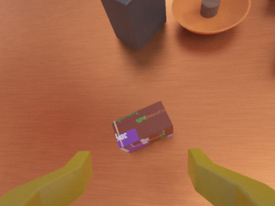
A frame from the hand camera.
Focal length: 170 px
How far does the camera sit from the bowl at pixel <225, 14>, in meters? 0.302 m
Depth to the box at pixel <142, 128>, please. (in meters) 0.204 m
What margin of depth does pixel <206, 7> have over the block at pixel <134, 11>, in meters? 0.041 m
